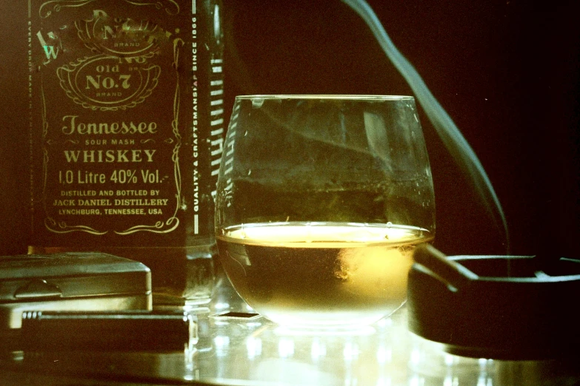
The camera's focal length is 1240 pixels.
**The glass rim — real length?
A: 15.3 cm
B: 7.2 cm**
B

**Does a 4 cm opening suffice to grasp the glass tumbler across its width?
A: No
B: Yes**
A

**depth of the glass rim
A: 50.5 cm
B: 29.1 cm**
A

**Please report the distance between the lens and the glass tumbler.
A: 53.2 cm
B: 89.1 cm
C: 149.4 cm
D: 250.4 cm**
A

